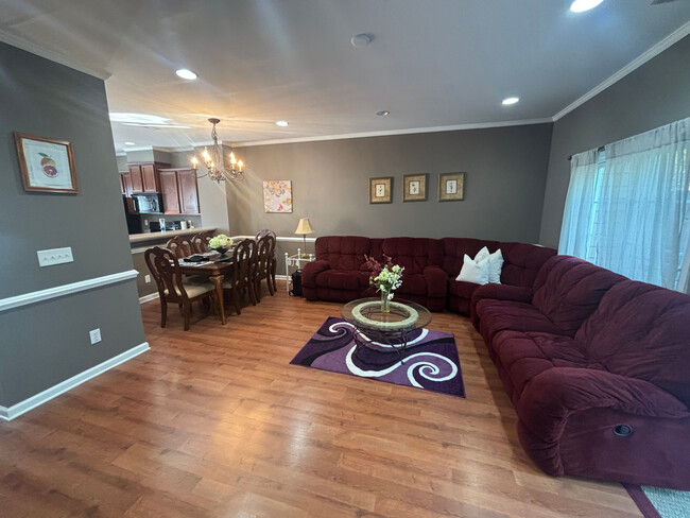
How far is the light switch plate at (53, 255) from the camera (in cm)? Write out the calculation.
Endpoints: (38, 259), (73, 254)
Physical size ≈ 28.1 cm
Apparent size = √((73 − 38)² + (259 − 254)²) = 35 px
Focal length ≈ 260 px
Depth = focal length × physical size / apparent size = 260 × 28.1 / 35 = 208.7 cm
